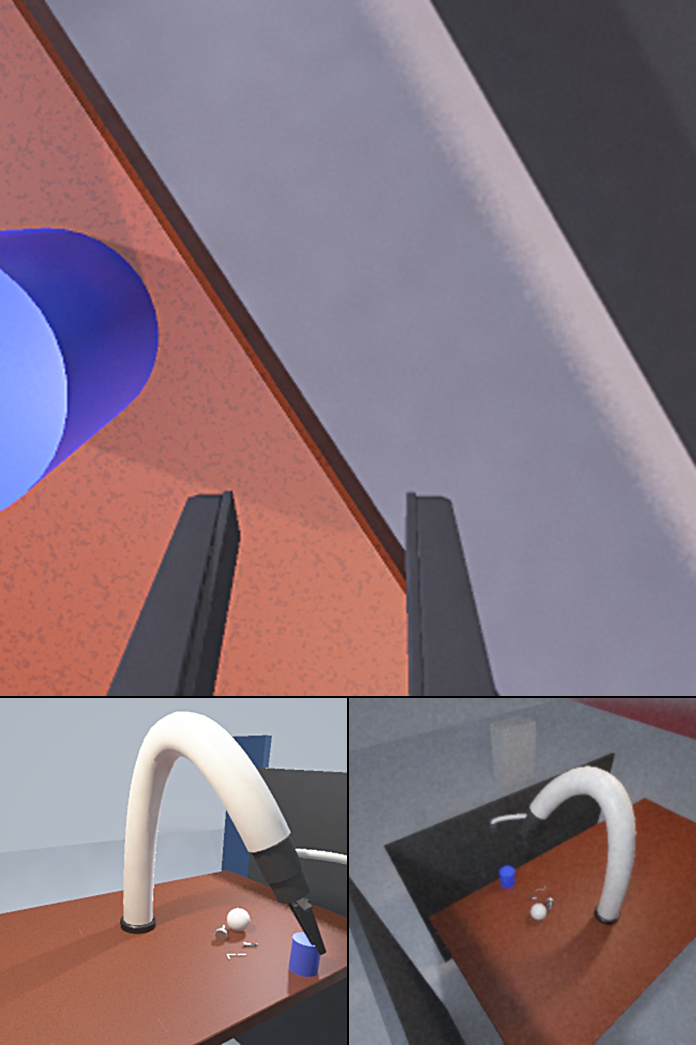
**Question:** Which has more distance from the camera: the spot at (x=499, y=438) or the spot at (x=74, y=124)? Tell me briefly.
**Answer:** The spot at (x=499, y=438), I'd say.

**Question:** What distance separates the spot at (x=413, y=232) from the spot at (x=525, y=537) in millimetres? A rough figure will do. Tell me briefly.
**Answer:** Approximately 484 mm.

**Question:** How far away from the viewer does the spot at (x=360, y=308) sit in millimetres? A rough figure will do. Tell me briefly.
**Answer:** The camera is 1096 mm from the spot at (x=360, y=308).

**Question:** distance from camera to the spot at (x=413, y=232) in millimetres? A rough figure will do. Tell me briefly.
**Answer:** Close to 1076 mm.

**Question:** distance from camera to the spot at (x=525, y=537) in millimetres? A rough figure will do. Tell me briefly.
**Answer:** That's 1153 mm.

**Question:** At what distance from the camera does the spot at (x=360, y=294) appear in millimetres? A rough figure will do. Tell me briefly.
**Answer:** The spot at (x=360, y=294) sits about 1093 mm away.

